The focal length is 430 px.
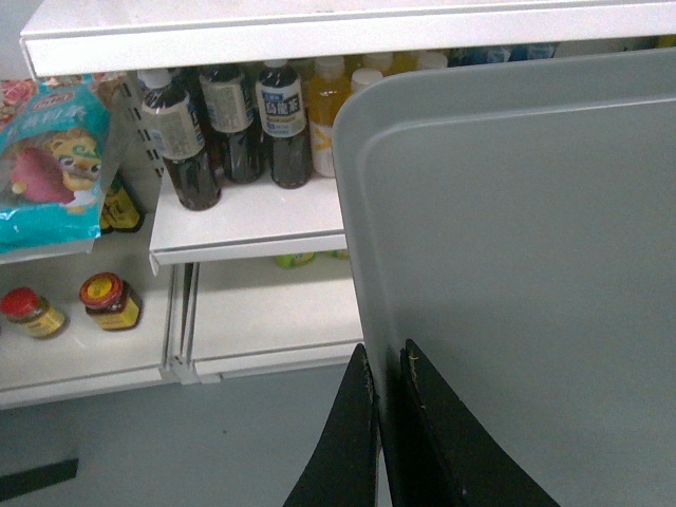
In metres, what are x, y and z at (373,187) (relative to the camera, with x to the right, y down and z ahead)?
(0.009, -0.024, 0.133)

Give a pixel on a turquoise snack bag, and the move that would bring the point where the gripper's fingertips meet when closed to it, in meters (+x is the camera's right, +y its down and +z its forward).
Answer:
[53,158], offset (-0.401, -0.163, 0.472)

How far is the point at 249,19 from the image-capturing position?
1.258 feet

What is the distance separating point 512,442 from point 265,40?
392mm

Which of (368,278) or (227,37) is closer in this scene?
(368,278)

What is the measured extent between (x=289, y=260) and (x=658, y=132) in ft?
2.46

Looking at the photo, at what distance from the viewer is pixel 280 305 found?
850 mm

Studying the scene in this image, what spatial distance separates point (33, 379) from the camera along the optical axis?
0.76m

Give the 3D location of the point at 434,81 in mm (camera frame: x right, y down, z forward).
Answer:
(29, -59, 139)

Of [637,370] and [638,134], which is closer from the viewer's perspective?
[637,370]

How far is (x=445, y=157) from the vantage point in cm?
14.1

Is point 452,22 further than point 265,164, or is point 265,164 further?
point 265,164

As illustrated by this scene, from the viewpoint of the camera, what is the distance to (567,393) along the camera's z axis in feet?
0.33

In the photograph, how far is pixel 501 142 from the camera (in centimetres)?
14.8

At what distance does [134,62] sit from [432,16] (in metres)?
0.27

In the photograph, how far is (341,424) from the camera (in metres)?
0.07

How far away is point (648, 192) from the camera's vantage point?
136mm

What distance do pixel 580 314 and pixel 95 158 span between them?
2.132 feet
